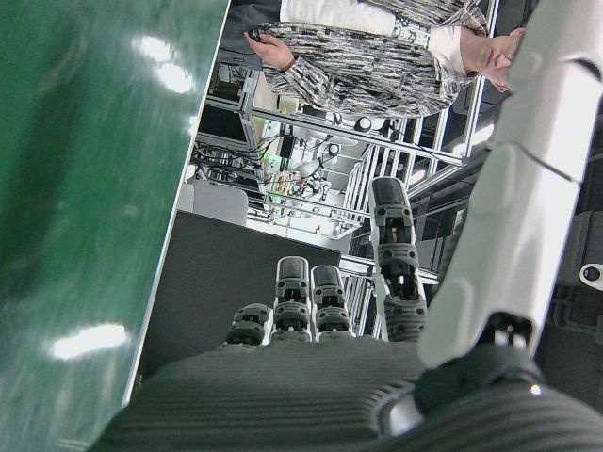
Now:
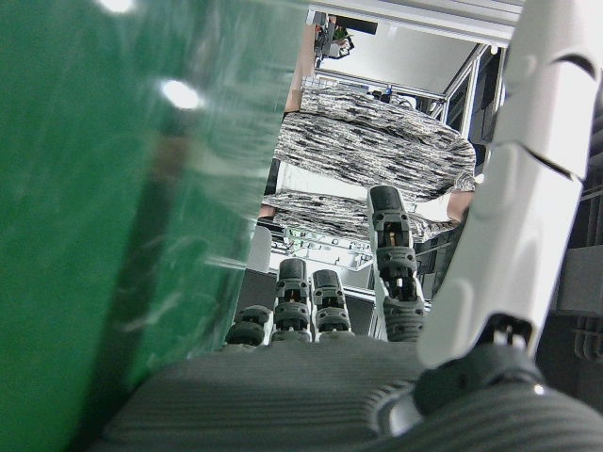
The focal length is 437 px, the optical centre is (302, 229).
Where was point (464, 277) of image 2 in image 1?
on the gripper
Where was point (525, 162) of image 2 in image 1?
moved
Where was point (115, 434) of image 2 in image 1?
on the gripper
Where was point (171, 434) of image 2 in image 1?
on the gripper
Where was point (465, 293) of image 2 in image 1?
on the gripper
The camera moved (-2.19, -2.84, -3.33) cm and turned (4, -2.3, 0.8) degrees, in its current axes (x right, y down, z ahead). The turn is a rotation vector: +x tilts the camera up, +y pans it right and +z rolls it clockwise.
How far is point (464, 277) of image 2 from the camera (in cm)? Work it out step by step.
Same point in image 1: it moves with the camera, so can't triangulate
Depth ≈ 7.3 cm
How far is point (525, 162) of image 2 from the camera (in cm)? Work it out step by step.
Same point in image 1: it moved, so can't triangulate
Depth ≈ 7.1 cm
